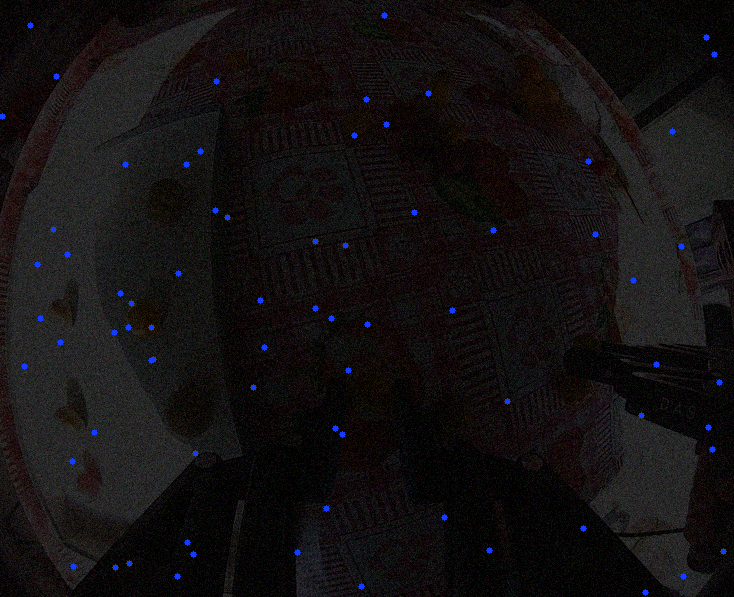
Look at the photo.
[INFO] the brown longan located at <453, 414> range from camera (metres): 0.136
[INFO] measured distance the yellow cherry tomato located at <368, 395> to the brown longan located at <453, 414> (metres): 0.053
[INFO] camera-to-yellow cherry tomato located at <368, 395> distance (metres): 0.114
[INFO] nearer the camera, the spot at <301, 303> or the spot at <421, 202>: spot at <301, 303>
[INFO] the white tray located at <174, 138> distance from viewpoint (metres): 0.132
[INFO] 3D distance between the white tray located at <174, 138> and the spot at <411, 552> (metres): 0.322
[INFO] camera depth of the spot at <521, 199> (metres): 0.188
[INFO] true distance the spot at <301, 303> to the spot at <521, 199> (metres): 0.182
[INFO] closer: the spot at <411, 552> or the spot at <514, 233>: spot at <411, 552>
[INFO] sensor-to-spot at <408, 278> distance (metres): 0.162
